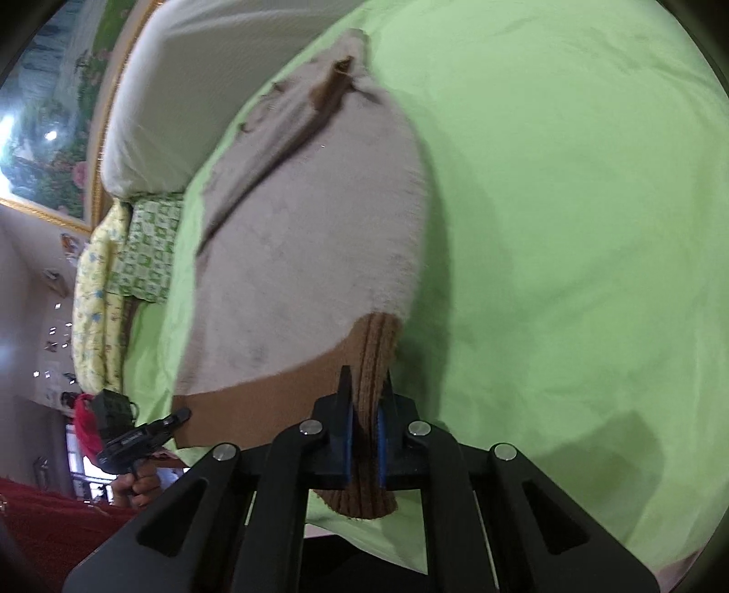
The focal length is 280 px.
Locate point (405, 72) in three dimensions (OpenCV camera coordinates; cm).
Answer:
(4.8, -24.1, 21.7)

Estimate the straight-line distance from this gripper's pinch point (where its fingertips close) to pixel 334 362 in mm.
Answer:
47

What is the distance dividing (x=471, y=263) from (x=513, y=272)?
2.4 cm

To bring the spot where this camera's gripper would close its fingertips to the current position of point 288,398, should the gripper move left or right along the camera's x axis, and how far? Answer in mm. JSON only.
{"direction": "left", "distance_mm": 54}

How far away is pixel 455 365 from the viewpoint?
13.0 centimetres

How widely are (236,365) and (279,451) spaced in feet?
0.816

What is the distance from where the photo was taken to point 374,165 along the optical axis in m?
0.222

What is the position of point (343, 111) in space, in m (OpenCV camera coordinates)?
(-0.021, -0.233, 0.284)

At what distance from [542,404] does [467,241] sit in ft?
0.306

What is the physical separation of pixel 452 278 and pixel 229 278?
31.6cm

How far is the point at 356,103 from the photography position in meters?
0.269

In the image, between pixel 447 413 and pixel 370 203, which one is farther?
pixel 370 203

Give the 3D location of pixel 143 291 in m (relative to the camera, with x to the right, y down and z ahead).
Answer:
(-0.650, -0.029, 0.645)

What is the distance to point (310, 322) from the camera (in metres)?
0.223

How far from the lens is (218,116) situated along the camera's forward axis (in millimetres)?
477

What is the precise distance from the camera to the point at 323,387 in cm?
17.0

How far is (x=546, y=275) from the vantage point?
110 mm

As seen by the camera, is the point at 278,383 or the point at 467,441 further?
the point at 278,383

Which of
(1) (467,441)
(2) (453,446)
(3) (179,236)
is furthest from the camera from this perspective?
(3) (179,236)

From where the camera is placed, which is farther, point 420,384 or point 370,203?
point 370,203

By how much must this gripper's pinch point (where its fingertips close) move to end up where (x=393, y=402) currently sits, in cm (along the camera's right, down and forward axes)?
(1.1, -0.1, -3.6)

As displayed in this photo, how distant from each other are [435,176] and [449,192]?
0.019m

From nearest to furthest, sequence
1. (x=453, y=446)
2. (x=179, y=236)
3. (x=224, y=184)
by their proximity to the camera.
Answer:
(x=453, y=446), (x=224, y=184), (x=179, y=236)

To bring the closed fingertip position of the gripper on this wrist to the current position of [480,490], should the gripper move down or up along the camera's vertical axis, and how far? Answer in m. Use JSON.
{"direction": "down", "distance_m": 0.020}

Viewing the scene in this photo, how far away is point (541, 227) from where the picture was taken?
0.379ft

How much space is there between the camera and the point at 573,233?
10.3cm
